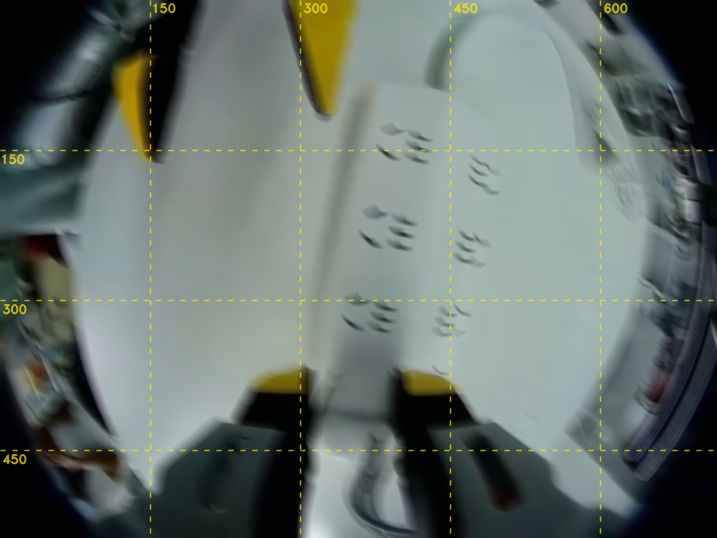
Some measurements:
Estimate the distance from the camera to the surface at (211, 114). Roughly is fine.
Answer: 11 cm
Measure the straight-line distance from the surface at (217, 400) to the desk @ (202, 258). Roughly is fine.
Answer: 13 cm
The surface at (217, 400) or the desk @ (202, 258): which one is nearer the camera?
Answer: the desk @ (202, 258)
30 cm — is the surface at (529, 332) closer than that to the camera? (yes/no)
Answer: yes
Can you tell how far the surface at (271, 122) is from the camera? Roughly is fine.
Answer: 12 cm
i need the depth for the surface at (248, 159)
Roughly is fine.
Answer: 12 cm
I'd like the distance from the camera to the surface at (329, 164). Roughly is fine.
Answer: 13 cm
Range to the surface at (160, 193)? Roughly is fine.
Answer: 11 cm
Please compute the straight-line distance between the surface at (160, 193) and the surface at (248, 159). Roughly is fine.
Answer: 7 cm
